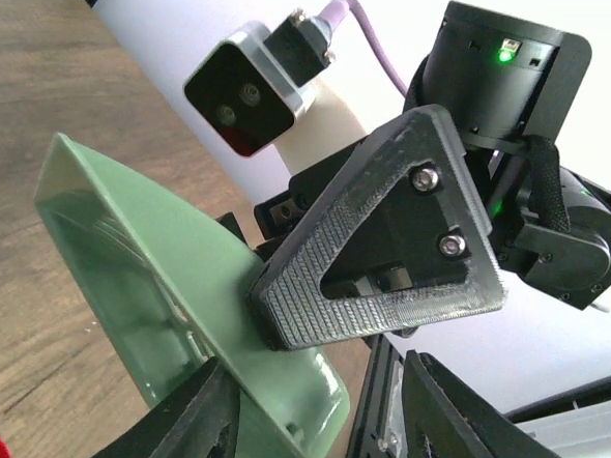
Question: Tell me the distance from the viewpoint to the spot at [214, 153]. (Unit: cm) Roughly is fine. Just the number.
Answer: 69

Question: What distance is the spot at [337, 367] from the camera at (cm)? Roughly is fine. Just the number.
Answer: 58

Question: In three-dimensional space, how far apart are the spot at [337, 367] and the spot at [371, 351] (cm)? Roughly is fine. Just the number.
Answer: 12

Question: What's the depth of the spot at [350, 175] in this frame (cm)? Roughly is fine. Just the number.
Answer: 11

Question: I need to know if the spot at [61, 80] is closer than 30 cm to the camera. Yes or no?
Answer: No

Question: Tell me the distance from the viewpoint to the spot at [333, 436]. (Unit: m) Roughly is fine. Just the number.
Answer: 0.10

